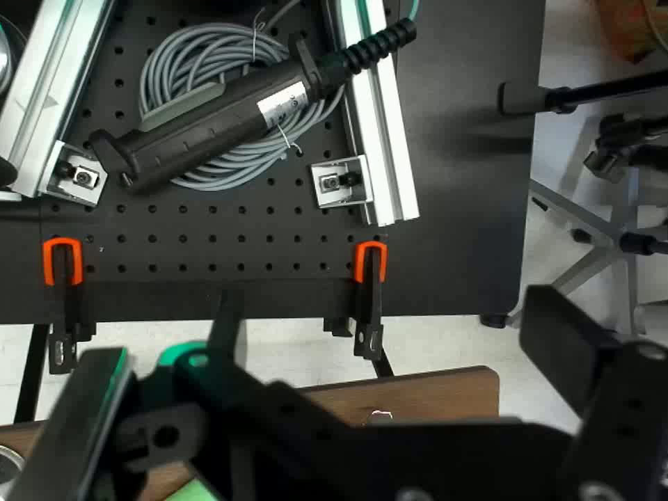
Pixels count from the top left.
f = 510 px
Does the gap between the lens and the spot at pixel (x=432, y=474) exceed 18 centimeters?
nope
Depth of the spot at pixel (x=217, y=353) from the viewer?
11.6 centimeters
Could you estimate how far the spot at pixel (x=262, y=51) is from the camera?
42.2 centimeters
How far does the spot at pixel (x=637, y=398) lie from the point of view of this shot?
9.7 centimeters
